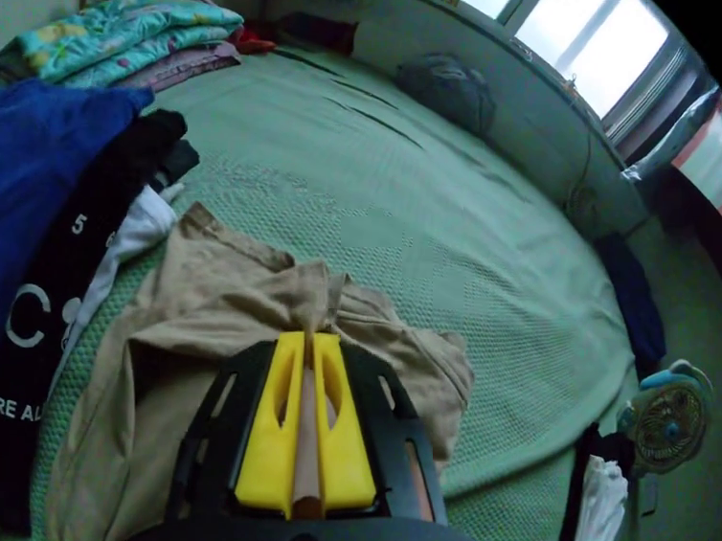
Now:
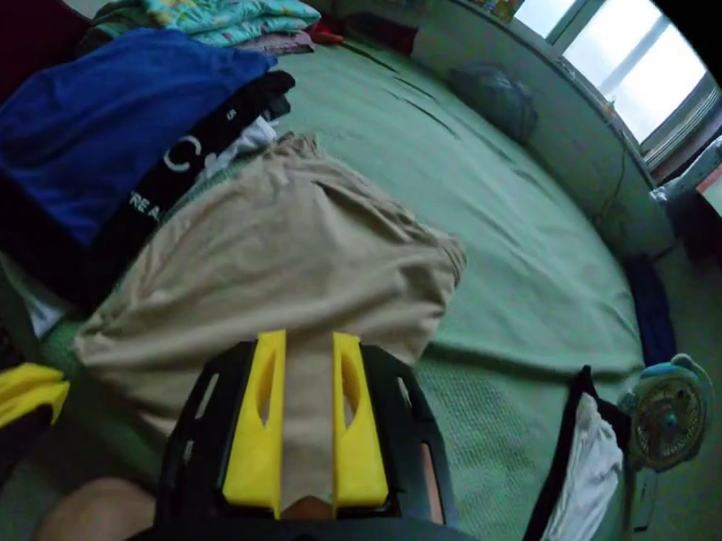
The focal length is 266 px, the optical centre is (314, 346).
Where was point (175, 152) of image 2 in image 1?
[17, 318]
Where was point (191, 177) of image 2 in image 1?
[54, 346]
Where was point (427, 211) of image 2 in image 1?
[407, 284]
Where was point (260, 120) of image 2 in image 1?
[147, 196]
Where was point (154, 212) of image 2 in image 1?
[27, 413]
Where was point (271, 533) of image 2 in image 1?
on the gripper
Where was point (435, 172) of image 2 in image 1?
[406, 212]
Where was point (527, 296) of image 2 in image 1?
[528, 357]
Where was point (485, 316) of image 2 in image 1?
[490, 419]
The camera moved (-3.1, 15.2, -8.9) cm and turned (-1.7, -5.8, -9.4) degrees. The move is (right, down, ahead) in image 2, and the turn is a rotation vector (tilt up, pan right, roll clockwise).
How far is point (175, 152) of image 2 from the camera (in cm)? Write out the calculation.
Same point in image 1: (17, 318)
Lens distortion: too large to triangulate
Depth by eye: about 21.5 cm
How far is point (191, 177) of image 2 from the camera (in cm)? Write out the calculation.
Same point in image 1: (54, 346)
Lens distortion: too large to triangulate
Depth by eye: about 24.2 cm
